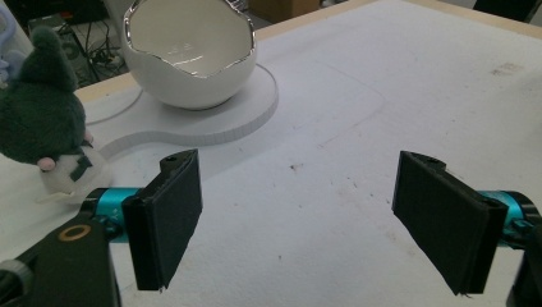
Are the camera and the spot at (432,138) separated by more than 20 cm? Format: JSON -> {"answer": true}
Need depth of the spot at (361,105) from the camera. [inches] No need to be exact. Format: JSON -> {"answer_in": 13}
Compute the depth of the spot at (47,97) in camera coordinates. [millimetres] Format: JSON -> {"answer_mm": 192}
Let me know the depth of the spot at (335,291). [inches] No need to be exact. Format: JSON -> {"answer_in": 7}
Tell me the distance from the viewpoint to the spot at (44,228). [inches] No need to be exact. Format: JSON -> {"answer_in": 9}
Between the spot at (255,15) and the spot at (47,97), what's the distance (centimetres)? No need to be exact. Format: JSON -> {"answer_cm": 245}
